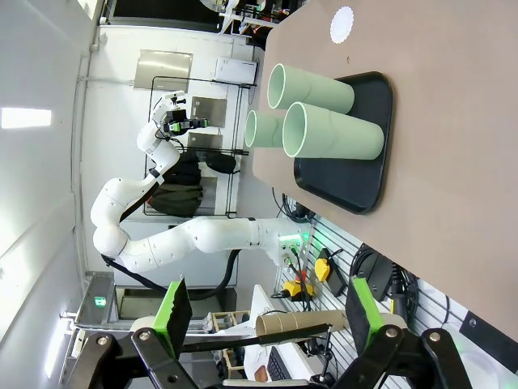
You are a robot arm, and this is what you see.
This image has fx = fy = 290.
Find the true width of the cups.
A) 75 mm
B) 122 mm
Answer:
A)
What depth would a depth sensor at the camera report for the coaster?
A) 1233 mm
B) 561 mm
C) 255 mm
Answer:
B)
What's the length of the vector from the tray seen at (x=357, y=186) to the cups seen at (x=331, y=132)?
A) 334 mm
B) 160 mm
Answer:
B)
